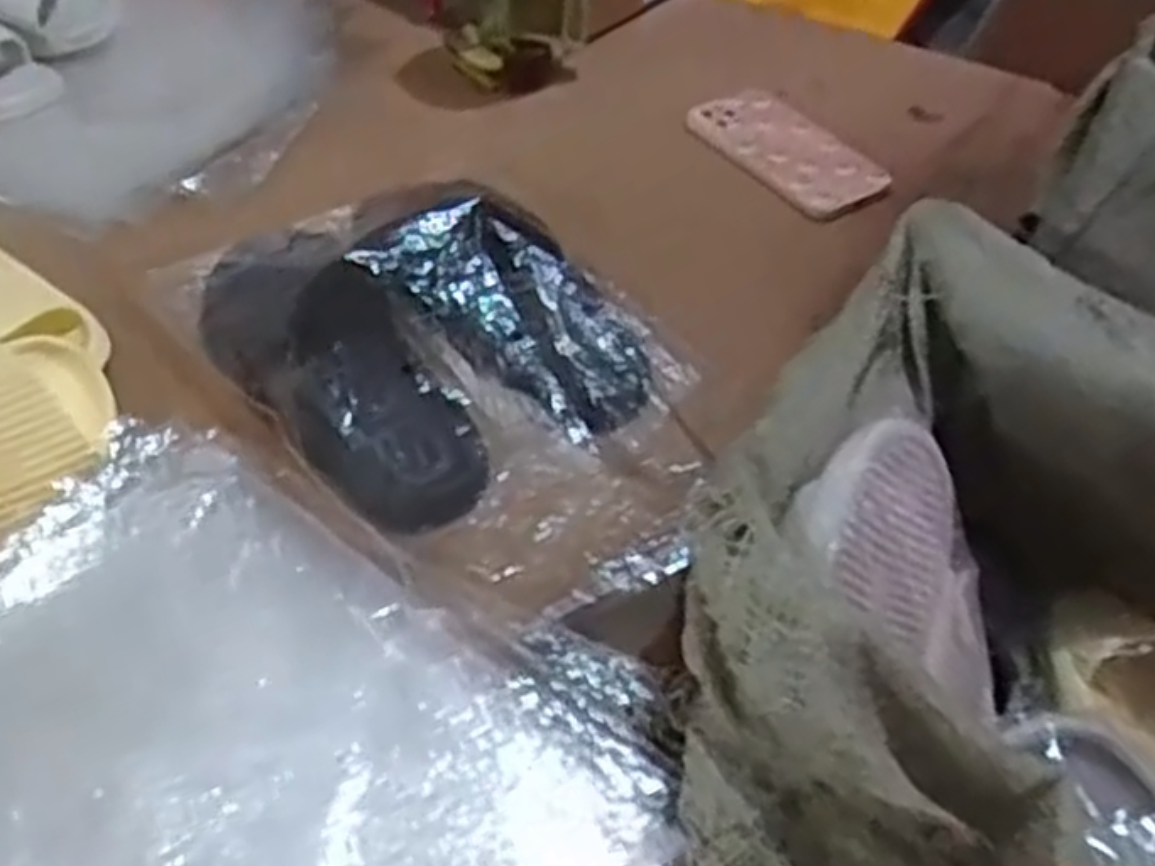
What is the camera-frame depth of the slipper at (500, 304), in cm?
71.1
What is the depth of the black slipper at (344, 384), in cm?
70.8
